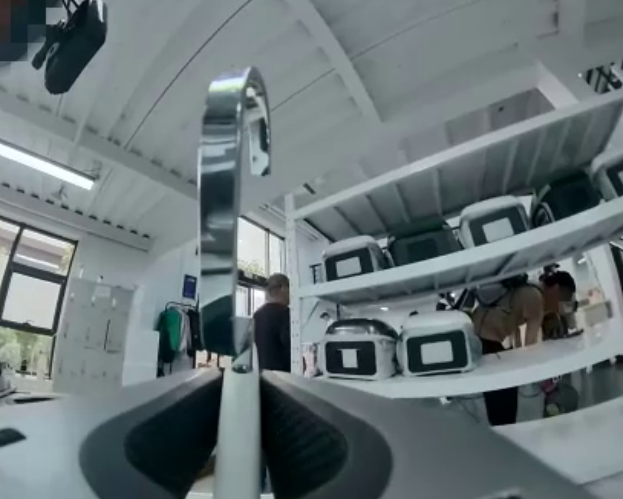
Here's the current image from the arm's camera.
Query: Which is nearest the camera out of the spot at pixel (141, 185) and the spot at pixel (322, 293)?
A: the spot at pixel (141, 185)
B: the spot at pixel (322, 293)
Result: B
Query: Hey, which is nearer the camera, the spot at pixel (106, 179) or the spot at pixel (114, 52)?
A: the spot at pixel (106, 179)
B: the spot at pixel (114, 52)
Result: B
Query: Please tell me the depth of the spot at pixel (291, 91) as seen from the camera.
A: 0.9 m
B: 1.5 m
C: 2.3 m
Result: B
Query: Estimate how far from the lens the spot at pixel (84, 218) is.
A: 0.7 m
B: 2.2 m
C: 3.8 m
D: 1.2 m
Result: B
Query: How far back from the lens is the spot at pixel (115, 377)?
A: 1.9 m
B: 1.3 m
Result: A
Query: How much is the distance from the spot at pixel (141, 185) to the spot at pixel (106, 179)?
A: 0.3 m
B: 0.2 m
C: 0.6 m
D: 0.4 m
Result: D
